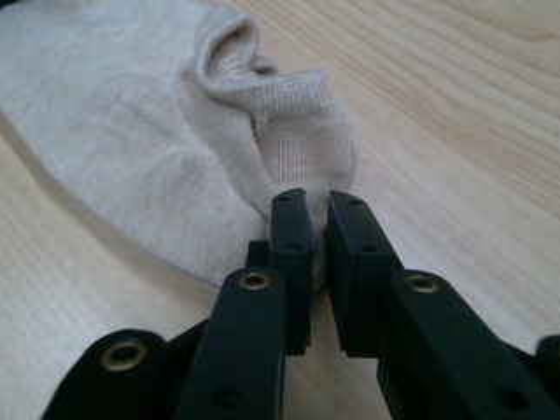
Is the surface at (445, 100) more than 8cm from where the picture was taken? Yes
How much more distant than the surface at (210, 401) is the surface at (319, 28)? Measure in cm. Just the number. 11.3
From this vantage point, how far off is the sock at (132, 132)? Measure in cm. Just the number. 11.6
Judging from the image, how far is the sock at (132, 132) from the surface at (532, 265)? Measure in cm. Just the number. 12.8
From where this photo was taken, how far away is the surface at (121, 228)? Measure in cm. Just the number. 10.0
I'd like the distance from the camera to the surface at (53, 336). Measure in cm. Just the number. 10.5
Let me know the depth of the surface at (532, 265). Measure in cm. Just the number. 11.3
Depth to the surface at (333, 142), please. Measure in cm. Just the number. 11.2
